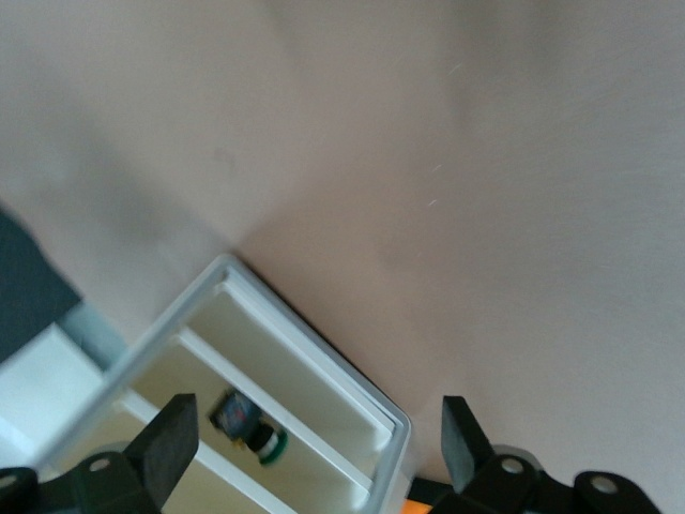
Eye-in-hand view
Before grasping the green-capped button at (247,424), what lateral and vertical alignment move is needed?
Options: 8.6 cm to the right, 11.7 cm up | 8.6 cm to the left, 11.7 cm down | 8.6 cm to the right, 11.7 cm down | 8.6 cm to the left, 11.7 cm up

8.6 cm to the left, 11.7 cm down

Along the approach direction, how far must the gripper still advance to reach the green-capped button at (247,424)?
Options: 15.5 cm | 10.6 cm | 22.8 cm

22.8 cm

